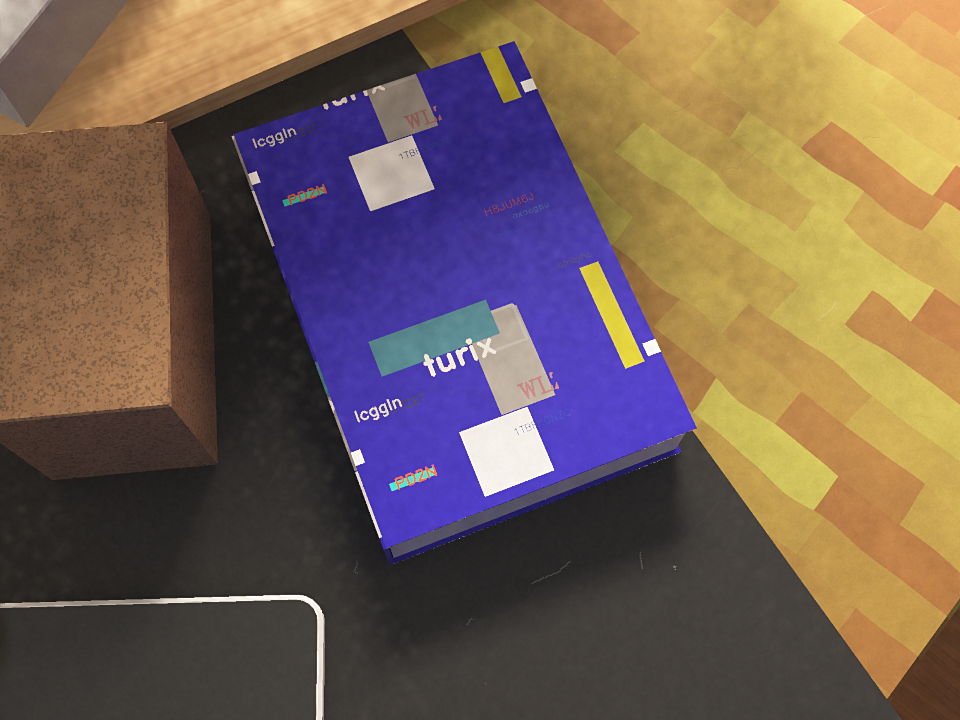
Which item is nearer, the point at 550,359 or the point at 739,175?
the point at 550,359

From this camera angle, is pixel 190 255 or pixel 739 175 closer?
pixel 190 255

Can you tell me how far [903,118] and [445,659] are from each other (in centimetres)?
30.9

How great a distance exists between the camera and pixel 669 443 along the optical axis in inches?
17.94

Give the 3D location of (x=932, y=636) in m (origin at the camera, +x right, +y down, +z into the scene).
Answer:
(0.172, 0.105, 0.449)

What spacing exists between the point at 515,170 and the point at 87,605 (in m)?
0.235

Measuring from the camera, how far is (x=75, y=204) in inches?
16.44

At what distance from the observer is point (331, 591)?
452 mm

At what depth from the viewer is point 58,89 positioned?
50.8cm

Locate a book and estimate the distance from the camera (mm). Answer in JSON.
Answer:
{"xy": [460, 300], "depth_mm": 454}

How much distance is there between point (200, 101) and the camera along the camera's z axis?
511 millimetres

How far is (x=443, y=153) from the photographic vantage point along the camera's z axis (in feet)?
1.558

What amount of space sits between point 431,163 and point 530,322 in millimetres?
79

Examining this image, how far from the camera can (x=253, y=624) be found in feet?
1.441

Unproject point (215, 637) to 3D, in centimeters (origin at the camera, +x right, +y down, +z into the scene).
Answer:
(-9.8, 10.3, 43.7)

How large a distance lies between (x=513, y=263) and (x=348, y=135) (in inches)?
3.42

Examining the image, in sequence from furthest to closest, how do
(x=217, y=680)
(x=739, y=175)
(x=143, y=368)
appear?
(x=739, y=175) > (x=217, y=680) > (x=143, y=368)

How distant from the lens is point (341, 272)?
0.457m
